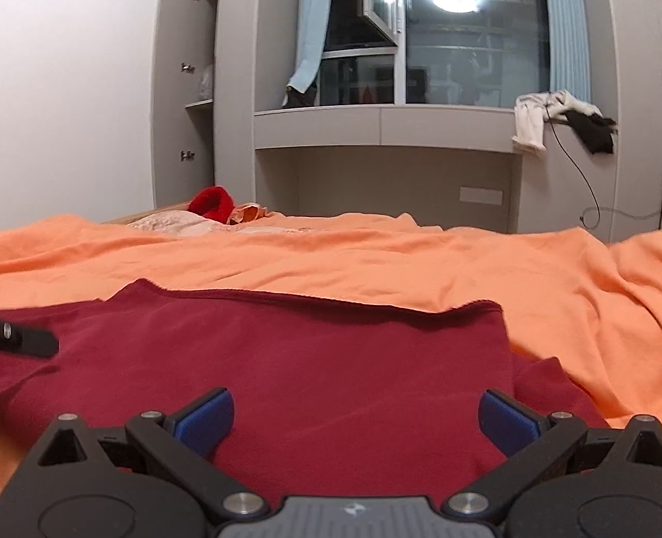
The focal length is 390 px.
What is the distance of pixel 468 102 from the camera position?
2.146 meters

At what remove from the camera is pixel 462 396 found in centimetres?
20.8

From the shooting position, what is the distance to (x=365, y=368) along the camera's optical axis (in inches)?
9.85

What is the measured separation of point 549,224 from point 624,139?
21.88 inches

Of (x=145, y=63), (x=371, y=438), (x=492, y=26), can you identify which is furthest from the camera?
(x=492, y=26)

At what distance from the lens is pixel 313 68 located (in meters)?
1.947

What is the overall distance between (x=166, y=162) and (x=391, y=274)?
190.1 cm

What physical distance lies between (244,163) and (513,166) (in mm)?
1398

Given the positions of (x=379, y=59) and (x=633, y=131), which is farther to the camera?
(x=379, y=59)

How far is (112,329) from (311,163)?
215.1cm

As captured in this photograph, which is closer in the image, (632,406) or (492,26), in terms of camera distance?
(632,406)

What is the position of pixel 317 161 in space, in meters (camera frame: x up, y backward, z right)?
(0.664, -2.315, -0.092)

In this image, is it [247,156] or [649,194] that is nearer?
[649,194]

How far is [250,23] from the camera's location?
170.2 centimetres

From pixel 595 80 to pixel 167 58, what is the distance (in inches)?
90.03

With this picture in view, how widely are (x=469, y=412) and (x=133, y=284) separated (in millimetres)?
350

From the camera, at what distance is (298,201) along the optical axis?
238.0 centimetres

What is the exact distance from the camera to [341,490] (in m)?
0.147

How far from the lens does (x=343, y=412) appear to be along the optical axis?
203mm

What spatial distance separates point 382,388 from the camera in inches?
8.90

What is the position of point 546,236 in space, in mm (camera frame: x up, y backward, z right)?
(56, -532, 334)

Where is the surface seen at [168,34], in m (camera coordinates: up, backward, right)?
(1.337, -1.732, -0.936)

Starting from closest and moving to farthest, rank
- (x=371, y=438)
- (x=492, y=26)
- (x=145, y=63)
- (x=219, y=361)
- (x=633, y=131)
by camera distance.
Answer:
(x=371, y=438), (x=219, y=361), (x=633, y=131), (x=145, y=63), (x=492, y=26)
